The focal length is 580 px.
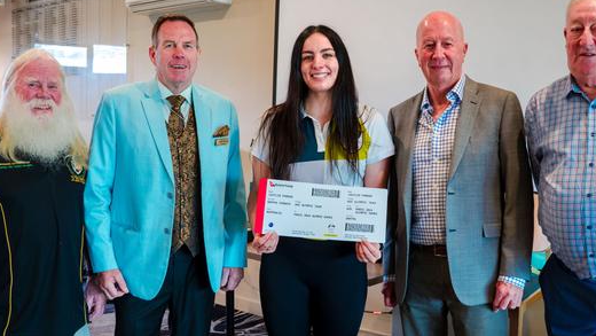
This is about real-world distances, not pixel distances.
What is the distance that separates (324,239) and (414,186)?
36 centimetres

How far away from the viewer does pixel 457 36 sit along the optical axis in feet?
6.39

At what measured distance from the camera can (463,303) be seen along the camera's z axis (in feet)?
6.12

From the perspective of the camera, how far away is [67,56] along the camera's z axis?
19.9 feet

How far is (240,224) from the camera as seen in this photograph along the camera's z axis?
2164mm

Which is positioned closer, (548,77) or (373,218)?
(373,218)

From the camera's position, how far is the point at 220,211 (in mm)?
2090

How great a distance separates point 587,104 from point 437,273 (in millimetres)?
713

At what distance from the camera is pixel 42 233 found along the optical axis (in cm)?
180

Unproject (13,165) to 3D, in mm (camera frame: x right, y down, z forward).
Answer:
(-869, -7, 1806)

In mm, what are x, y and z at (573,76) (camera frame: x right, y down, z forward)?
(857, -285, 1771)

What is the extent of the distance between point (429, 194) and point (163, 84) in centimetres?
102

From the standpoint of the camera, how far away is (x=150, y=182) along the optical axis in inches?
77.8

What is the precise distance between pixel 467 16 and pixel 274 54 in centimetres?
139

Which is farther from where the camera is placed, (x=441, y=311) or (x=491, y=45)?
(x=491, y=45)

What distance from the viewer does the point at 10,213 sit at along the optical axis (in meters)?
1.77

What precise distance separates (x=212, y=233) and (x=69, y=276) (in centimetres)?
47

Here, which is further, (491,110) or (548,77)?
(548,77)

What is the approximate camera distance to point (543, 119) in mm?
1823

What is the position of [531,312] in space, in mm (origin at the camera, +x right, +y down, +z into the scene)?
(1288, 797, 3164)

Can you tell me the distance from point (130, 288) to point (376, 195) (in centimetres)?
88
